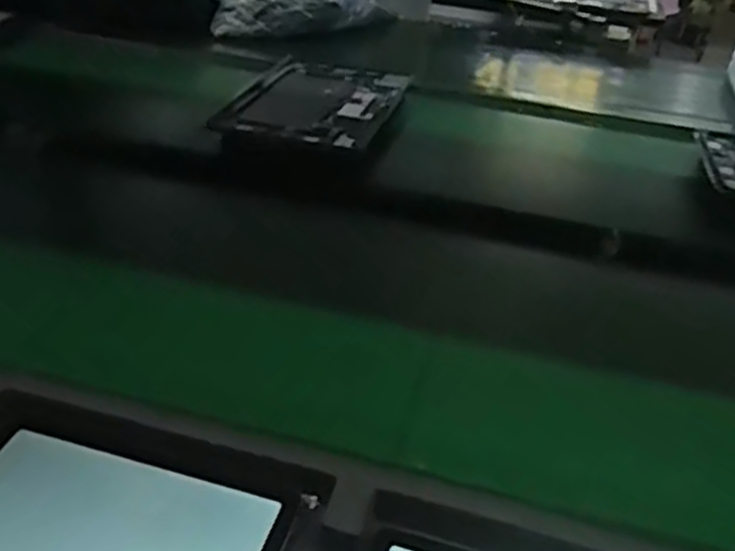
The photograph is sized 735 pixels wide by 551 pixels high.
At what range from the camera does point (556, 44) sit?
127.5cm

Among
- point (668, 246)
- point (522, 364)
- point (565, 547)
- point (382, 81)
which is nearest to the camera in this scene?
point (565, 547)

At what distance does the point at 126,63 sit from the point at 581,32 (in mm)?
745

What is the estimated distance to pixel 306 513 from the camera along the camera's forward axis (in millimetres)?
362

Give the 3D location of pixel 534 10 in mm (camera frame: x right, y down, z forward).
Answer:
(296, -470, 1316)

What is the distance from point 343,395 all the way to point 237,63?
65.0 centimetres

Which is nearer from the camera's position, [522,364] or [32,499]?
[522,364]

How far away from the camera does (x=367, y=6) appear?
1.173 meters

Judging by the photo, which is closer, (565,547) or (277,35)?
(565,547)

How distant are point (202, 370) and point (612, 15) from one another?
3.246ft

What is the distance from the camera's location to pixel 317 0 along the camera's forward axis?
1.098 m

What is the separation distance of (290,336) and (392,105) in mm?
308

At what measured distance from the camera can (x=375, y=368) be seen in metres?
0.651

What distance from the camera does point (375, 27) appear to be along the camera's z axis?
1194 mm

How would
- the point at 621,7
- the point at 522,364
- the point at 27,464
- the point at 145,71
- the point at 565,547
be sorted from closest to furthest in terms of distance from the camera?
the point at 565,547, the point at 522,364, the point at 27,464, the point at 145,71, the point at 621,7

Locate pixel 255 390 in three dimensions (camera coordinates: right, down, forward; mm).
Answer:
(-98, 101, 652)

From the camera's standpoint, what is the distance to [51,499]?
2.694ft

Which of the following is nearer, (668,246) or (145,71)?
(668,246)

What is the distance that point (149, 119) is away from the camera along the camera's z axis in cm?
108.0

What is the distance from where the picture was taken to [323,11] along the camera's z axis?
1103 millimetres

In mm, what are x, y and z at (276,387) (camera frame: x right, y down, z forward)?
(-81, 99, 654)

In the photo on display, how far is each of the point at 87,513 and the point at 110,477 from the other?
46mm

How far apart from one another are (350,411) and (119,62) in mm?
698
